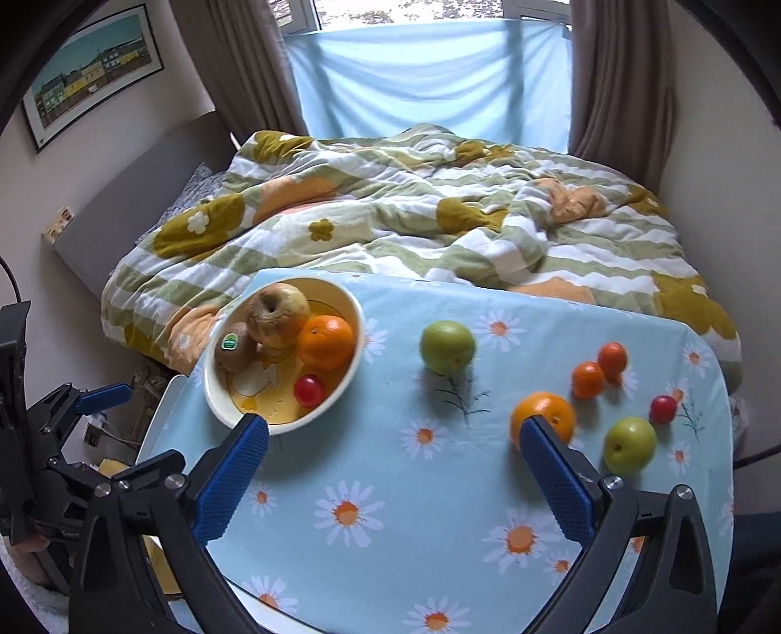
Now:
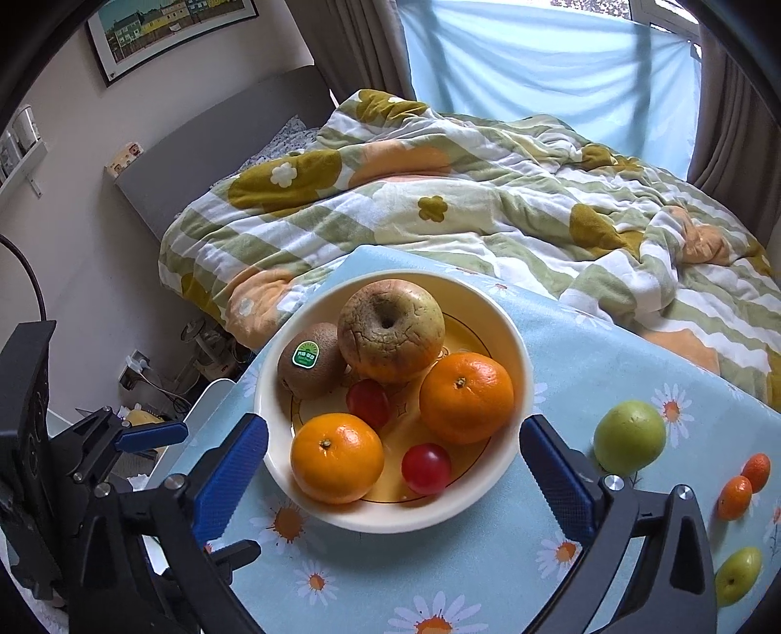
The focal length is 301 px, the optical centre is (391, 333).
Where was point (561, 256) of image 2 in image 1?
[433, 246]
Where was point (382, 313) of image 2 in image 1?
[268, 304]
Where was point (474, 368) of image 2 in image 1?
[323, 321]
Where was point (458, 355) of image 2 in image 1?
[315, 317]
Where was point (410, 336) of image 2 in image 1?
[284, 312]
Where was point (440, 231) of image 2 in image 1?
[330, 248]
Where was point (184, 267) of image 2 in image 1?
[125, 318]
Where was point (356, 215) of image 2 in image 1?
[260, 248]
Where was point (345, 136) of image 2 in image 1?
[246, 178]
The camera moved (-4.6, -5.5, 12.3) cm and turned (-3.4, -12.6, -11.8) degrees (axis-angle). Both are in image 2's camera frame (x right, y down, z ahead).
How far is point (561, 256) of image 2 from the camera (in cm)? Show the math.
Match in image 1: (433, 246)
Lens distortion: too large to triangulate
Estimated depth ≈ 50.4 cm
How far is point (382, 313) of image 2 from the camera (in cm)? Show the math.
Match in image 1: (268, 304)
Lens distortion: too large to triangulate
Estimated depth ≈ 19.2 cm
